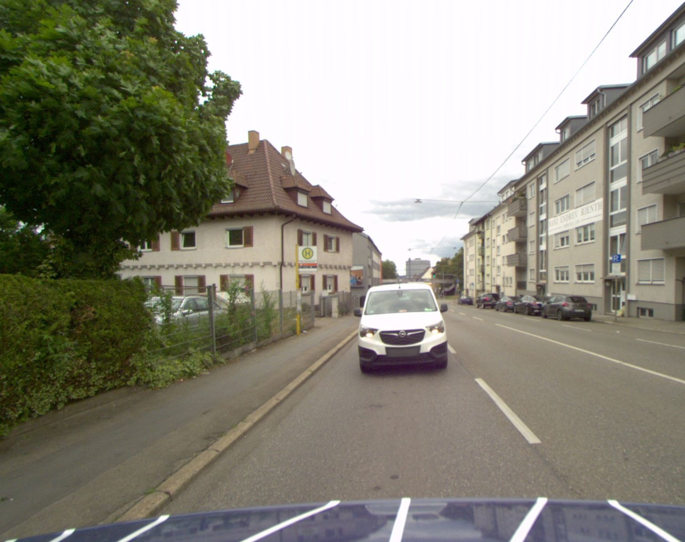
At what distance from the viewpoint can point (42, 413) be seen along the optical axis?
4.90 meters

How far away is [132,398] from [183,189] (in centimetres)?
314

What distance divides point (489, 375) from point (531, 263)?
34555 mm

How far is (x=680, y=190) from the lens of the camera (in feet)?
53.4

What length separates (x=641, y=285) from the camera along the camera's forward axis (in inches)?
769

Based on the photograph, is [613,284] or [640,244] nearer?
[640,244]

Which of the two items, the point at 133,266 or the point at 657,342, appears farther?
the point at 657,342

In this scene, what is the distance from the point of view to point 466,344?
1208cm

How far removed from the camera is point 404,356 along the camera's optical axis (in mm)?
7718

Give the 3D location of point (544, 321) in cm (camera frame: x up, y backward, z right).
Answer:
(-289, -2172, 1187)

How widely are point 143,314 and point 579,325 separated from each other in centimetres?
1925

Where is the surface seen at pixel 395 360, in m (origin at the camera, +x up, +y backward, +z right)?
(-1.67, -7.31, 1.03)

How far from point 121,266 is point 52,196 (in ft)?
4.72

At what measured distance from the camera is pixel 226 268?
2679 centimetres

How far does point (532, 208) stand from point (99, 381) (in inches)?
1550

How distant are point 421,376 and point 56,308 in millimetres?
5820

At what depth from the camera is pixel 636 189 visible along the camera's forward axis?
20061 millimetres

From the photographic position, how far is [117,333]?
595 cm

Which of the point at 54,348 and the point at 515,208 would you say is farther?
the point at 515,208

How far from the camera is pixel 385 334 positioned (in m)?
7.43

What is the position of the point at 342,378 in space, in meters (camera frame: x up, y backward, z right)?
(-2.24, -8.31, 0.09)

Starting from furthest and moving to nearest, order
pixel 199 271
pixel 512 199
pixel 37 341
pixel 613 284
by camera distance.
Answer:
pixel 512 199
pixel 199 271
pixel 613 284
pixel 37 341

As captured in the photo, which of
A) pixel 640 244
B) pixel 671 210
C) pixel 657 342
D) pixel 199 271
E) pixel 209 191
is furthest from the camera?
pixel 199 271
